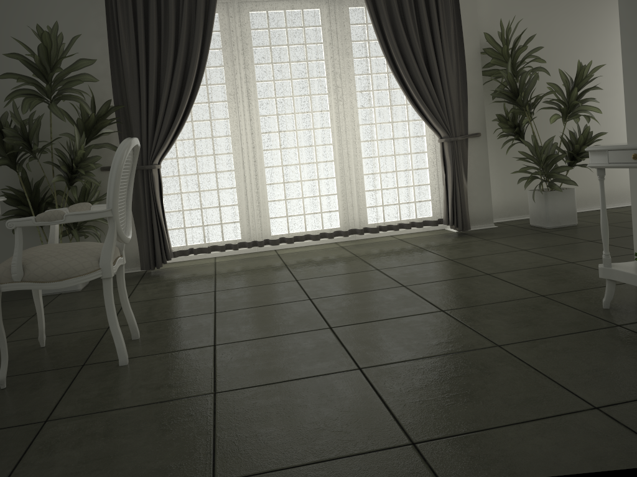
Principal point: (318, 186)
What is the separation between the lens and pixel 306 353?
2.48 m

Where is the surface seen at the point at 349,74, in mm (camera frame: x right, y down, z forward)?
(291, -1058, 5190)

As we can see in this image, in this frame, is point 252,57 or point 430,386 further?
point 252,57

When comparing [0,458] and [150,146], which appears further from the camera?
[150,146]

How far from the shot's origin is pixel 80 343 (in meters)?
2.96

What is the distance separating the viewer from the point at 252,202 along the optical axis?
16.8ft

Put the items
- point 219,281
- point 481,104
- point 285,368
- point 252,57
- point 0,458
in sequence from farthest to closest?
1. point 481,104
2. point 252,57
3. point 219,281
4. point 285,368
5. point 0,458

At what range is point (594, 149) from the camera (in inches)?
104

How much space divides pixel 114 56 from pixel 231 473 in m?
4.02

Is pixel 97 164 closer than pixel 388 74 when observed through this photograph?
Yes

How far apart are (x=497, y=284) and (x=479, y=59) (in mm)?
2920

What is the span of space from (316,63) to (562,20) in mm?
2910

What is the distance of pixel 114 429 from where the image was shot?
191 cm

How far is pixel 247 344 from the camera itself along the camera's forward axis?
2.68m

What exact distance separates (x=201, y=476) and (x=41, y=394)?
1.09m

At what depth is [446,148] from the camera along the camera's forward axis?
5184 millimetres

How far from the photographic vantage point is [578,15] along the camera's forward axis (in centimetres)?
604

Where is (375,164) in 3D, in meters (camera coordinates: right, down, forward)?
(0.56, -0.21, 5.36)

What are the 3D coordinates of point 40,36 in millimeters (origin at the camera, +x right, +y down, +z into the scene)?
(-1977, -1067, 3908)

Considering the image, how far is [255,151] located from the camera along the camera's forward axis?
506 cm

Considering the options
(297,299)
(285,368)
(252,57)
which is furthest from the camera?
(252,57)

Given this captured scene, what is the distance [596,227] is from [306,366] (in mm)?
3796

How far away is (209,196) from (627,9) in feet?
11.7
